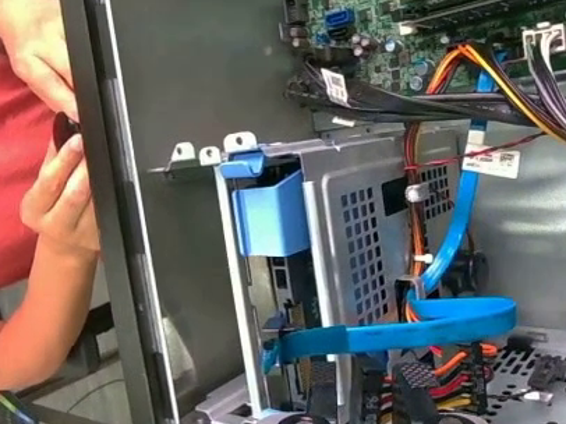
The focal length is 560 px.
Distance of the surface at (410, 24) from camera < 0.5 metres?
yes
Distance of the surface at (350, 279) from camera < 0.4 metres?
yes
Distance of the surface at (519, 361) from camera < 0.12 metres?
no
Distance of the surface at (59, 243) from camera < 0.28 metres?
no
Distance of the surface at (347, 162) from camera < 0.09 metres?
no
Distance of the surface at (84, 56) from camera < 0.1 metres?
no
